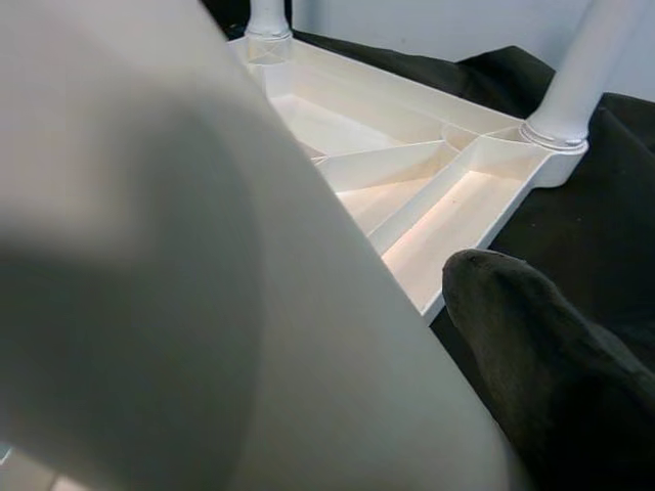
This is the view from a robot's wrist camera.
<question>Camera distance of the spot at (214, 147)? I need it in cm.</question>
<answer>8.7</answer>
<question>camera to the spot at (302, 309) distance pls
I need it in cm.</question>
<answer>7.5</answer>
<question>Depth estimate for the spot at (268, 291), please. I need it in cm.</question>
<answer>7.8</answer>
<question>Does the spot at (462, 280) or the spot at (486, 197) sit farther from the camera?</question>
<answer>spot at (486, 197)</answer>
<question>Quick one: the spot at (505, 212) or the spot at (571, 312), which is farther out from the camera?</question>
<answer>spot at (505, 212)</answer>
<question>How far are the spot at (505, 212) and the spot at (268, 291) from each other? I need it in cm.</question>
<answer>24.7</answer>
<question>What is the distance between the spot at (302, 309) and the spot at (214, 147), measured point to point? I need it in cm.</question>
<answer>3.9</answer>
